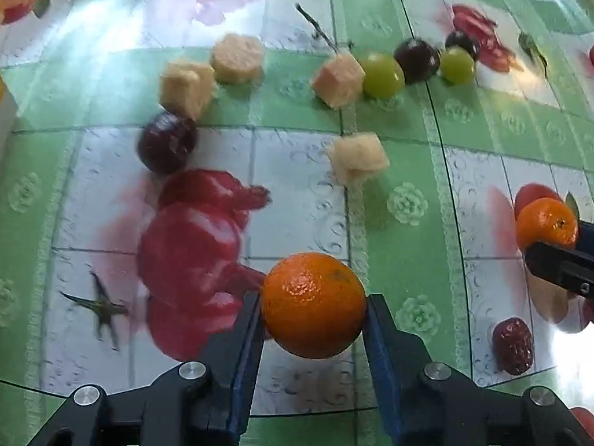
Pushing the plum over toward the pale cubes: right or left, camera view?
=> right
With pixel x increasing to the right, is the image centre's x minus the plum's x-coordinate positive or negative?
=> positive
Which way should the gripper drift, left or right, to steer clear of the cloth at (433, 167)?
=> left
